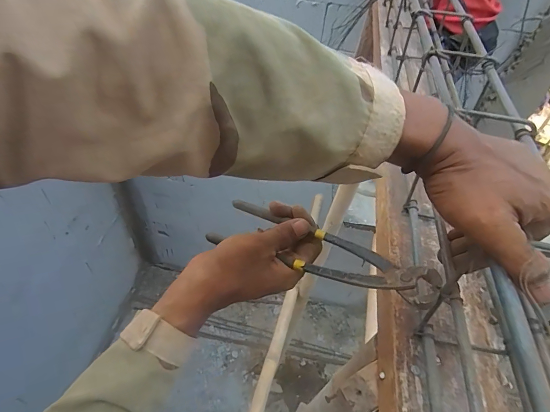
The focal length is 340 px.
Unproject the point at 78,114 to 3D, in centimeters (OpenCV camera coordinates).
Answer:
(-9.6, -4.5, 16.6)

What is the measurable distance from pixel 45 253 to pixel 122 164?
2580 mm

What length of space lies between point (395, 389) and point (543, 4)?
1.882 metres

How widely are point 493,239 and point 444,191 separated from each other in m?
0.044

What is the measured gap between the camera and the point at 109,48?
0.519ft

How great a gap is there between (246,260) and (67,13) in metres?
0.209

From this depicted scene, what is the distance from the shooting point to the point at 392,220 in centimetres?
42.9

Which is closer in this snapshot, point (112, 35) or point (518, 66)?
point (112, 35)

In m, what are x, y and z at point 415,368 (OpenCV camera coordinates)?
(0.129, 0.149, 0.311)

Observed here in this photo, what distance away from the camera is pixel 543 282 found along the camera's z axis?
0.207m

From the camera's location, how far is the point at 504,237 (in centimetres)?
20.8

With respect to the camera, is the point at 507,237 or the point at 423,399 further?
the point at 423,399

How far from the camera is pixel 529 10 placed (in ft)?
4.850

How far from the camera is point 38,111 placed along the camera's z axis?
156 mm

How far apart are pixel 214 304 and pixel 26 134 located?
0.200m

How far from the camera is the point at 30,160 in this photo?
0.170 m

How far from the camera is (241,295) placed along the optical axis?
31.2 cm

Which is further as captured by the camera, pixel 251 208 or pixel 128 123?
pixel 251 208

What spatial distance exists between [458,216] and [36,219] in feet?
8.174

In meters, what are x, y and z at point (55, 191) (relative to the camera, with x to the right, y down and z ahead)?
(-1.376, -0.091, 2.125)

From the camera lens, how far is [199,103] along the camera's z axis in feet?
0.597

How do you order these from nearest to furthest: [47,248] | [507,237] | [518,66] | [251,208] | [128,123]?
[128,123] < [507,237] < [251,208] < [518,66] < [47,248]

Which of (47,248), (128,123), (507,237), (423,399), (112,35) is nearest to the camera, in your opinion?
(112,35)
